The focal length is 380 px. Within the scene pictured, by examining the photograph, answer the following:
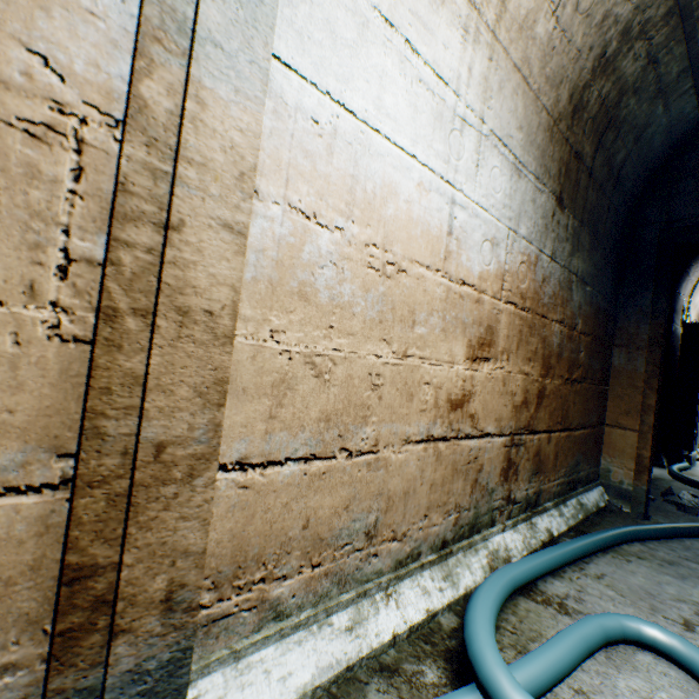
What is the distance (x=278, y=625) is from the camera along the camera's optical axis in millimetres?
1008

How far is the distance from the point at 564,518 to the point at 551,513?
15cm

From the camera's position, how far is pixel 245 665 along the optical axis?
922mm

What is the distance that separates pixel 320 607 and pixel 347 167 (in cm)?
128

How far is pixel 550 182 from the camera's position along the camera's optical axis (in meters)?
2.05

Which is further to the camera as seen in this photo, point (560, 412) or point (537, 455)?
point (560, 412)

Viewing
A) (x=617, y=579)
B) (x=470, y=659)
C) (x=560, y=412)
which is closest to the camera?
(x=470, y=659)

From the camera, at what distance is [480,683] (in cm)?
96

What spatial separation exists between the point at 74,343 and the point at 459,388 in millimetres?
1318

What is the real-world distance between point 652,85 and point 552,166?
3.55 feet

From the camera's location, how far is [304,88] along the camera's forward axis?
96 centimetres

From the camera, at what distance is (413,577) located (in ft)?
4.58

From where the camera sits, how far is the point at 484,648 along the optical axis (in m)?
1.02

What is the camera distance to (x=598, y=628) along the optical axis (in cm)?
131

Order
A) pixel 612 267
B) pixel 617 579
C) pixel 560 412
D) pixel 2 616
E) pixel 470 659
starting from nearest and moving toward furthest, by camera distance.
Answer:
pixel 2 616 → pixel 470 659 → pixel 617 579 → pixel 560 412 → pixel 612 267

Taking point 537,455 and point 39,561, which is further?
point 537,455

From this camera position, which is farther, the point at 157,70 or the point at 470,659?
the point at 470,659

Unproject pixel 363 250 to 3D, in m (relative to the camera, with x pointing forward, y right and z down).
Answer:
(1.14, 0.04, -0.30)

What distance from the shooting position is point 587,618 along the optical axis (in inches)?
53.2

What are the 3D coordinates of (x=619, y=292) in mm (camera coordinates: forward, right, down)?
(3139, 2216, -468)

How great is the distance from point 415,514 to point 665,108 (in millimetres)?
3165

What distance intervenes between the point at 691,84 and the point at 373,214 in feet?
9.31

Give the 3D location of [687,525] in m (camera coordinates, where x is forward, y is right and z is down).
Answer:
(2.52, 2.22, 1.16)
